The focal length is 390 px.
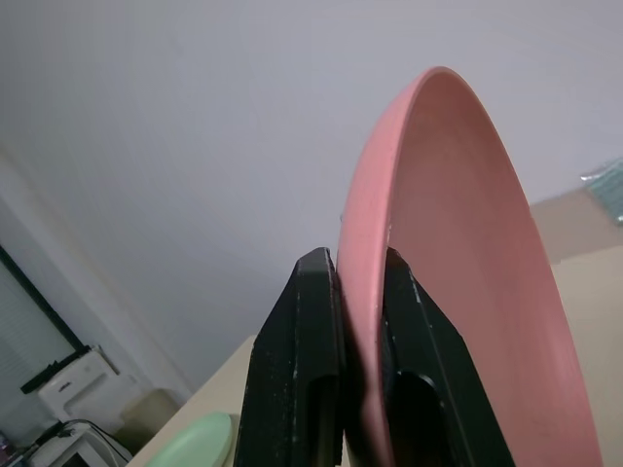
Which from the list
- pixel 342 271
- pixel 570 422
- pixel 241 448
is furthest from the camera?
pixel 570 422

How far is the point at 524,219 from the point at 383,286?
0.165m

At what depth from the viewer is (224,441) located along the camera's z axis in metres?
0.578

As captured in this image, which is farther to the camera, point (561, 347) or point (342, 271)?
point (561, 347)

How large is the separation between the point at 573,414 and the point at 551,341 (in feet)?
0.115

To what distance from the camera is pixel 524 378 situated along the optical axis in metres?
0.186

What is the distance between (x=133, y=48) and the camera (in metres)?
0.864

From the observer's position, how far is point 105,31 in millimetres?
873

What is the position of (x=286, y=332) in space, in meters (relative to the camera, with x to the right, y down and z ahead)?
(-0.003, 0.016, 0.063)

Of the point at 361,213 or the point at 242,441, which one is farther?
the point at 361,213

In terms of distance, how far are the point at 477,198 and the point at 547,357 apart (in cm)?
9.2

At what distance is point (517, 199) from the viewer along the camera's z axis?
0.637 feet

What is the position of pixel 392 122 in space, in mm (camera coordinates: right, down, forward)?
(19, -24, 84)

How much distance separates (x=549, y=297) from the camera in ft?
0.672

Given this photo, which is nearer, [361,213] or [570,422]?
[361,213]

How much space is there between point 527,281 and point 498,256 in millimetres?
25

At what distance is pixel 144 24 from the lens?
82.5 centimetres

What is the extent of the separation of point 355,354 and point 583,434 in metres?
0.183

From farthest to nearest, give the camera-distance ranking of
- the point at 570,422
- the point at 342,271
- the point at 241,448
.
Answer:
the point at 570,422
the point at 342,271
the point at 241,448

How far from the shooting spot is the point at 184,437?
2.145 ft

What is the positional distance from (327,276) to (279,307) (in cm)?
1.1

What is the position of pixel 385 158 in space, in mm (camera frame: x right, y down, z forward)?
(16, -15, 77)

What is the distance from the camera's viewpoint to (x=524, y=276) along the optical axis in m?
0.200
